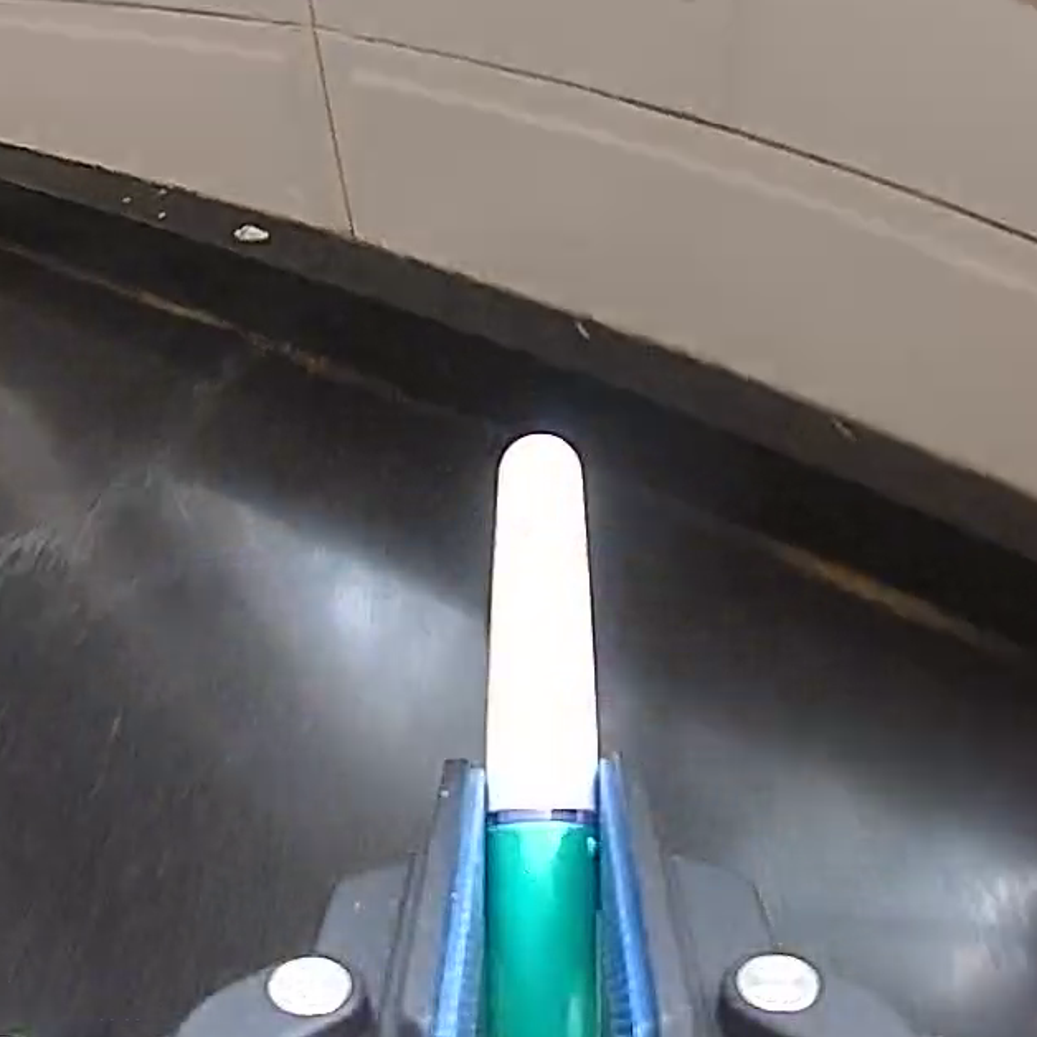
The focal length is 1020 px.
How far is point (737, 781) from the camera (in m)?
0.24
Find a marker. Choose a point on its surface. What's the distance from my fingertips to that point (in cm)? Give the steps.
Where the fingertips would meet: pixel (551, 827), depth ≈ 12.9 cm
Marker: pixel (542, 720), depth ≈ 11.7 cm
Forward = object depth - fingertip depth = 11.7 - 12.9 = -1.2 cm
Right of the fingertips ≈ -0.1 cm
Down from the fingertips ≈ -1.6 cm
Straight-line distance = √(forward² + right² + down²) = √((-1.2)² + (-0.1)² + (-1.6)²) = 2.0 cm
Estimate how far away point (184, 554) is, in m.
0.28
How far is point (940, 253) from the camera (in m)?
0.20
